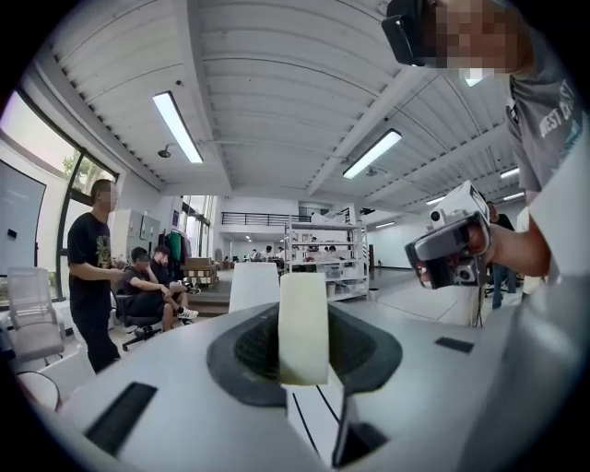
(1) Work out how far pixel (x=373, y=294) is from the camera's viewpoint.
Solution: 3035 mm
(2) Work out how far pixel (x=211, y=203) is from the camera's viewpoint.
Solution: 5438 mm
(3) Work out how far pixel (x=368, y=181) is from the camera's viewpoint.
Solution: 3072 mm
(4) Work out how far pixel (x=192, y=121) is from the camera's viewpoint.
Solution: 1265 mm
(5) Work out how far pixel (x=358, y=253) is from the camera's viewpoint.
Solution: 3644 mm
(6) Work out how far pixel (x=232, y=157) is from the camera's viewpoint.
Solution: 2173 mm
